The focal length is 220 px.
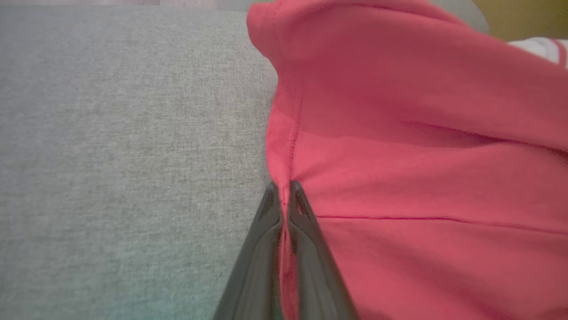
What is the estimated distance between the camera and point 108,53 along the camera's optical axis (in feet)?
0.436

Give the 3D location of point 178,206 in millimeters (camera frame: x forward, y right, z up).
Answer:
(92, -45, -15)

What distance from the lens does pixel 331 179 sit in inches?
3.96

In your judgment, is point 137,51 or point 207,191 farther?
point 137,51

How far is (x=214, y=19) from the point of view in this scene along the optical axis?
17.7 cm

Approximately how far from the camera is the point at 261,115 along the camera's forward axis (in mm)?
123

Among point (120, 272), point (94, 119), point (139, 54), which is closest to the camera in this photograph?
point (120, 272)

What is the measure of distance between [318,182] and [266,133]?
37 millimetres

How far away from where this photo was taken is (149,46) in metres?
0.142

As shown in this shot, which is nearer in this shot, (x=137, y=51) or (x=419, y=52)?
(x=419, y=52)

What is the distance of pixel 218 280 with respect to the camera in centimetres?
8.2

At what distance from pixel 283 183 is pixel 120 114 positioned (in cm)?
9.2

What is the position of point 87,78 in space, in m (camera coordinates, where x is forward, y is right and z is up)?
(0.119, -0.112, 0.052)

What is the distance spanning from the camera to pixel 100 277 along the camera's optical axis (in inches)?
2.97

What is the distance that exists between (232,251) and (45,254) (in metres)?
0.069

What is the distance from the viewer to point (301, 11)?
3.40 inches

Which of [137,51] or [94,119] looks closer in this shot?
[94,119]

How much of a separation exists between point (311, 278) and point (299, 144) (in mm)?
65

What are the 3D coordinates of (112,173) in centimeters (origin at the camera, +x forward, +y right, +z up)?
(9.4, -7.6, -0.2)

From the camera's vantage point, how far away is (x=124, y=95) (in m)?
0.116

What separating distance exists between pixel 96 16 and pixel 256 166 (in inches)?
7.08

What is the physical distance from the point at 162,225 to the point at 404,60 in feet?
0.398

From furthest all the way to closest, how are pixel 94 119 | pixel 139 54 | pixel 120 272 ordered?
1. pixel 139 54
2. pixel 94 119
3. pixel 120 272
